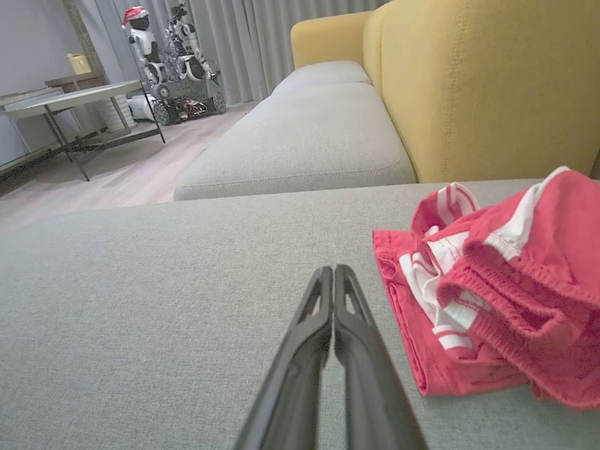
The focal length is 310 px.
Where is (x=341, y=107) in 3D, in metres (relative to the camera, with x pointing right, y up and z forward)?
(0.136, 0.383, 1.039)

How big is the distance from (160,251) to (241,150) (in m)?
0.447

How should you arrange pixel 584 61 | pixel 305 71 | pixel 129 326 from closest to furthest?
pixel 129 326 < pixel 584 61 < pixel 305 71

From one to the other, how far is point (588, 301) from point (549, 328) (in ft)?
0.087

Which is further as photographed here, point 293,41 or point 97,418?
point 293,41

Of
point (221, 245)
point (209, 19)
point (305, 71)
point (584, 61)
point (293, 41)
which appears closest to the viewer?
point (221, 245)

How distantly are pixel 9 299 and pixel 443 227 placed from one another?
0.481 meters

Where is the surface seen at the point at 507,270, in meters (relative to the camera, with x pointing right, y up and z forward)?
(0.137, -0.029, 0.190)

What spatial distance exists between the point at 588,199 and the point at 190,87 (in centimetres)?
360.1

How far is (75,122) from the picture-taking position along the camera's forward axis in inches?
109.44

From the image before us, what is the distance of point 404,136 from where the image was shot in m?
0.825

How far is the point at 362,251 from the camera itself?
319 millimetres

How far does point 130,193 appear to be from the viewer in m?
1.723

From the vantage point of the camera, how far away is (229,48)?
3.554 m

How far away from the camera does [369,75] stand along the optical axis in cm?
198.3

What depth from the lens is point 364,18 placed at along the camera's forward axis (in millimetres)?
2496

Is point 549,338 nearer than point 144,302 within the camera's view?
Yes

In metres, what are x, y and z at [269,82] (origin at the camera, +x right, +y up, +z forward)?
(-0.336, 1.600, 3.683)

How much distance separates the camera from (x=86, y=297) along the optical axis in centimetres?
34.2

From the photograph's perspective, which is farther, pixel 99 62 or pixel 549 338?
pixel 99 62

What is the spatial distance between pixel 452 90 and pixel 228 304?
49.6cm

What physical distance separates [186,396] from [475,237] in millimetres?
230

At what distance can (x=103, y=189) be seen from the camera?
1863mm
